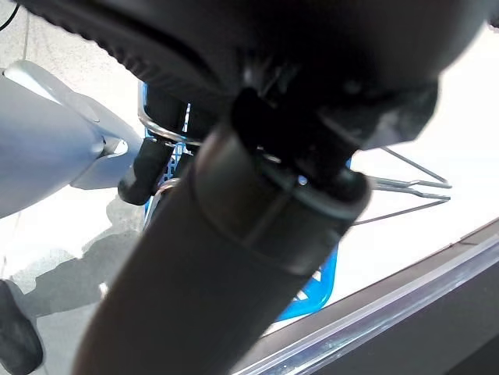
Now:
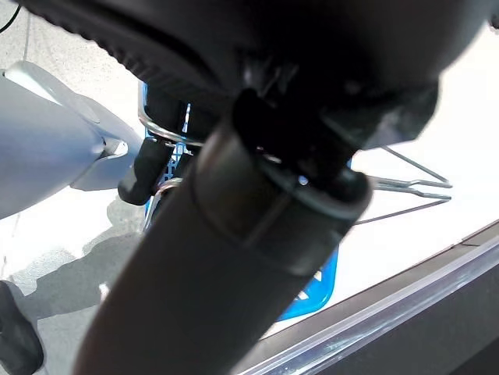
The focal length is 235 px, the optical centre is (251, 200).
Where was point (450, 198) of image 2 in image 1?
[449, 199]
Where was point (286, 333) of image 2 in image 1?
[284, 332]
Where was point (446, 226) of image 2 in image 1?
[444, 226]
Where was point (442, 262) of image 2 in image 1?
[440, 261]
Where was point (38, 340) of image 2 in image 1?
[37, 338]
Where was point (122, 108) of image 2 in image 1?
[122, 107]
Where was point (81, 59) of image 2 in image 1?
[80, 58]
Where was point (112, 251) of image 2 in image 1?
[111, 249]
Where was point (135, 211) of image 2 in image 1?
[134, 210]
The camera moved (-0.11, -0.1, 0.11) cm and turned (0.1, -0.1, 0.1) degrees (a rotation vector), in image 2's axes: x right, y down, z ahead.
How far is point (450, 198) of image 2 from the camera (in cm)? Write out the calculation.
In image 1: (449, 199)
Lens distortion: small
Without the rotation = (449, 199) rotated by (-0.1, 0.1, -0.1) degrees = (450, 199)
Parallax in y = 199 − 198 = 1 px, too small to triangulate
Depth ≈ 61.2 cm
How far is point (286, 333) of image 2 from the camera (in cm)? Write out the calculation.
In image 1: (284, 332)
Lens distortion: small
Without the rotation = (284, 332) rotated by (-0.1, 0.1, -0.1) degrees = (285, 333)
Parallax in x = 285 − 286 = -1 px, too small to triangulate
Depth ≈ 48.4 cm
